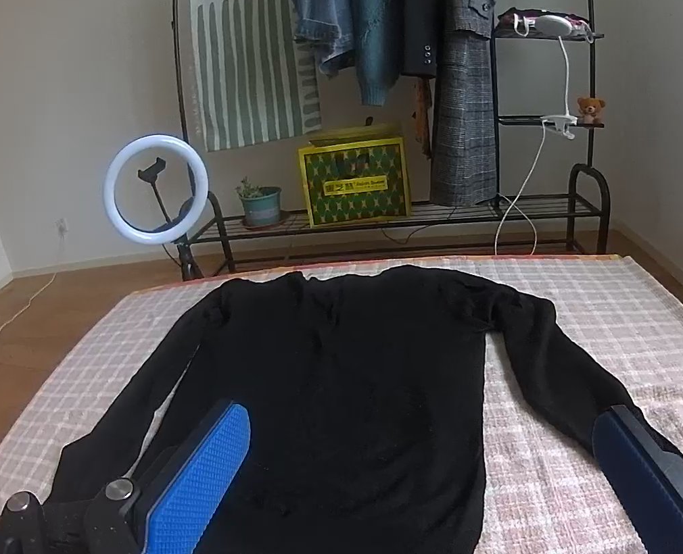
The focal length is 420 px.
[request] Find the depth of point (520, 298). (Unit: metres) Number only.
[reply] 0.567
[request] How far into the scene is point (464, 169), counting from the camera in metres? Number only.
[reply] 1.073
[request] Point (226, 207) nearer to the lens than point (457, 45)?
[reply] No
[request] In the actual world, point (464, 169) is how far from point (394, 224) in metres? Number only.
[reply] 0.337
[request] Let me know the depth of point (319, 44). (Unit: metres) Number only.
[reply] 0.984
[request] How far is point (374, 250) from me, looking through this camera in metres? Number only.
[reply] 1.651
